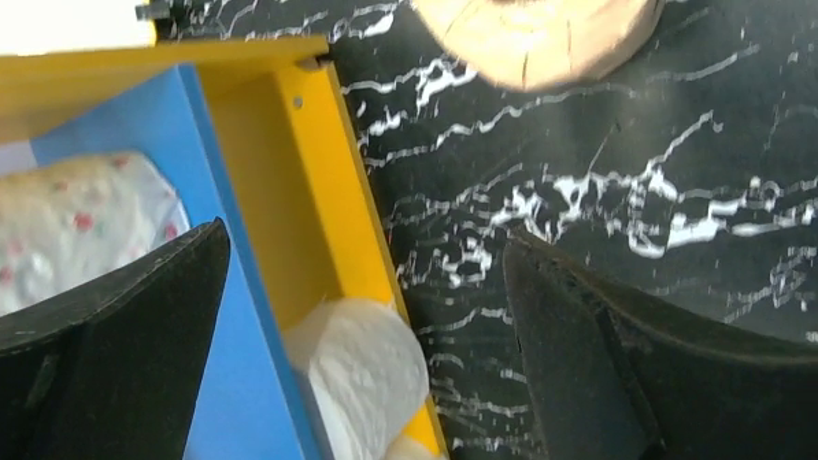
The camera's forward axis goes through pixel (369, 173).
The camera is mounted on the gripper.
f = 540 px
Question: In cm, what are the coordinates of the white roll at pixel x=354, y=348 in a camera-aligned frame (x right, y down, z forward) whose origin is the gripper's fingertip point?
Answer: -0.9, 10.4, 22.7

